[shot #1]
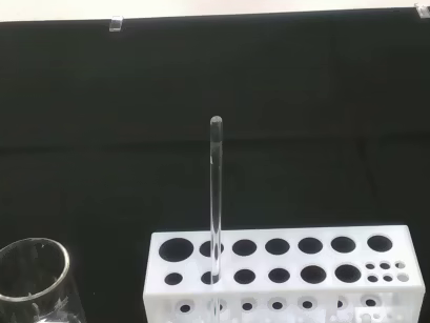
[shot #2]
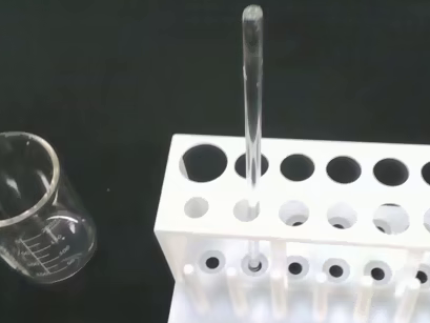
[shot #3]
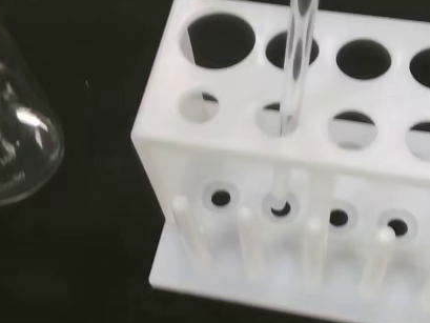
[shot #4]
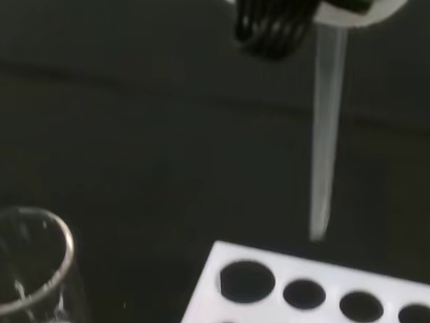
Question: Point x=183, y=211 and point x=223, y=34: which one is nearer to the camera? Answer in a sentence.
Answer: In this photo, of point x=183, y=211 and point x=223, y=34, the one closer to the camera is point x=183, y=211.

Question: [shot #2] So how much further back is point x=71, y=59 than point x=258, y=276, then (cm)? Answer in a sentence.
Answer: The offset in depth of point x=71, y=59 relative to point x=258, y=276 is 14.1 centimetres.

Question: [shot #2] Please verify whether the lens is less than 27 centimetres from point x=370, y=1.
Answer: No

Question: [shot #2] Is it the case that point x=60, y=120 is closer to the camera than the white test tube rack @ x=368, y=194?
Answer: No

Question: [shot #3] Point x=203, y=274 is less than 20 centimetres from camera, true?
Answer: No

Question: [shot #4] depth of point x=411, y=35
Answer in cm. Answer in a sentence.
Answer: The depth of point x=411, y=35 is 66.2 centimetres.

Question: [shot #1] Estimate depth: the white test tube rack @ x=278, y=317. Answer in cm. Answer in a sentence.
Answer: The depth of the white test tube rack @ x=278, y=317 is 53.4 centimetres.

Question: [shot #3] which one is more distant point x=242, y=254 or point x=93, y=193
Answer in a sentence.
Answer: Checking point x=242, y=254 against point x=93, y=193, the farther from the camera turns out to be point x=93, y=193.

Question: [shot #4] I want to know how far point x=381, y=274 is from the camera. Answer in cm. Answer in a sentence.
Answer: Relative to the camera, point x=381, y=274 sits at a depth of 43.3 centimetres.

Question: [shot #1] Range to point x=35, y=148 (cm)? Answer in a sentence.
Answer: Point x=35, y=148 sits 82.1 centimetres from the camera.

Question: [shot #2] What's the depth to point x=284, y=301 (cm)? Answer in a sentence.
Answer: The distance from the camera to point x=284, y=301 is 40.7 centimetres.

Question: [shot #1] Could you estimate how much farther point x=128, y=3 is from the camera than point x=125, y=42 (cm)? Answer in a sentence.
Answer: Behind point x=125, y=42, at a greater camera distance, sits point x=128, y=3, by 166.3 centimetres.

